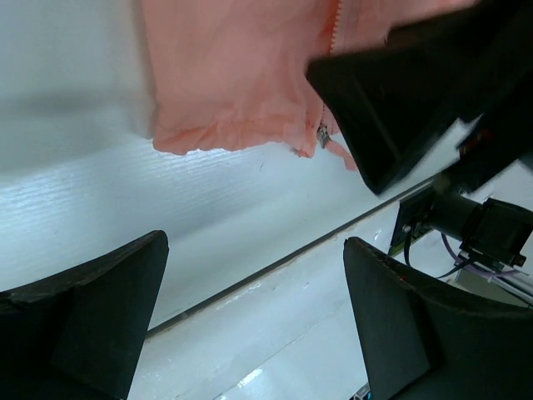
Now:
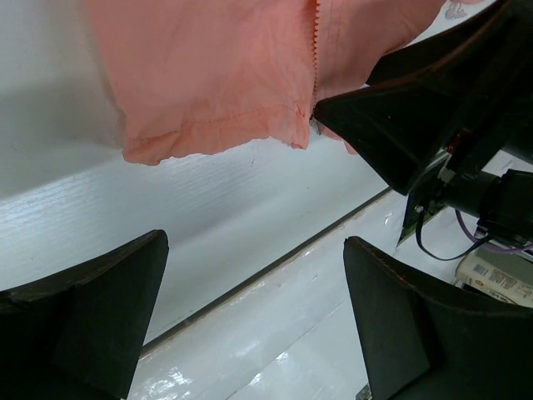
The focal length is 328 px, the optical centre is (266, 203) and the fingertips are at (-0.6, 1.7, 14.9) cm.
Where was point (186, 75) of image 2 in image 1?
[215, 79]
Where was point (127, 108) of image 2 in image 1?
[165, 101]
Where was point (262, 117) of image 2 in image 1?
[278, 123]
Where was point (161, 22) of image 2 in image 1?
[201, 29]
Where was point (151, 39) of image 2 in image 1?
[191, 44]
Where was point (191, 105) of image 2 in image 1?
[218, 106]
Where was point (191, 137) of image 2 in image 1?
[216, 133]
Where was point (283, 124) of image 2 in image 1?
[295, 132]
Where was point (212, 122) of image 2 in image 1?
[234, 122]
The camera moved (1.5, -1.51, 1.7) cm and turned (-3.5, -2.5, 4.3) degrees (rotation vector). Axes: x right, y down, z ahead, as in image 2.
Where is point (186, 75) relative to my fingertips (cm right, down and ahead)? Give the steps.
Match in image 1: (215, 79)
Lens distortion: small
Without the rotation = (215, 79) rotated by (3.5, 2.5, -4.3) degrees = (218, 60)
Disparity in x = 218 - 186 = 32 px
Pixels from centre = 218 - 266 = -48 px
Depth = (focal length * move right - pixels from centre * move ahead) / disparity = (328 * 1.5 - (-48) * 1.7) / 32 = (492 - (-81.6)) / 32 = 573.6 / 32 = 17.9 cm
Right of the camera = (x - centre x) * depth / focal length = (186 - 266) * 17.9 / 328 = -4.4 cm
Down from the camera = (y - centre y) * depth / focal length = (75 - 203) * 17.9 / 328 = -7.0 cm
From the fingertips = (right, down, depth) - fingertips = (-4.4, -7.0, 17.9) - (-0.6, 1.7, 14.9) = (-3.8, -8.7, 3.0) cm
Would the fingertips close on that exact spot? no
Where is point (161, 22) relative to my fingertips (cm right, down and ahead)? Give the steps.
Match in image 1: (201, 29)
Lens distortion: small
Without the rotation = (201, 29) rotated by (3.5, 2.5, -4.3) degrees = (200, 9)
Disparity in x = 200 - 161 = 39 px
Pixels from centre = 200 - 266 = -66 px
Depth = (focal length * move right - pixels from centre * move ahead) / disparity = (328 * 1.5 - (-66) * 1.7) / 39 = (492 - (-112.2)) / 39 = 604.2 / 39 = 15.5 cm
Right of the camera = (x - centre x) * depth / focal length = (161 - 266) * 15.5 / 328 = -5.0 cm
Down from the camera = (y - centre y) * depth / focal length = (22 - 203) * 15.5 / 328 = -8.6 cm
From the fingertips = (right, down, depth) - fingertips = (-5.0, -8.6, 15.5) - (-0.6, 1.7, 14.9) = (-4.4, -10.3, 0.6) cm
Would the fingertips close on that exact spot? no
